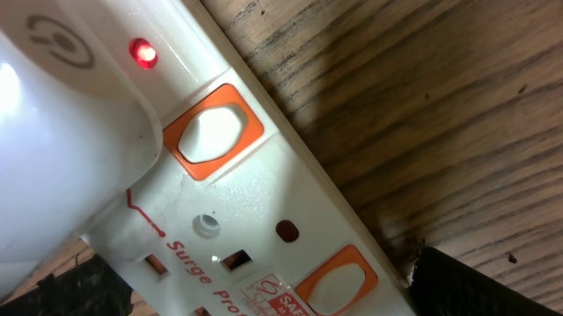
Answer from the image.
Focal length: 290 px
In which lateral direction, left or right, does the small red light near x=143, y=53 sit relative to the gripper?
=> Left.
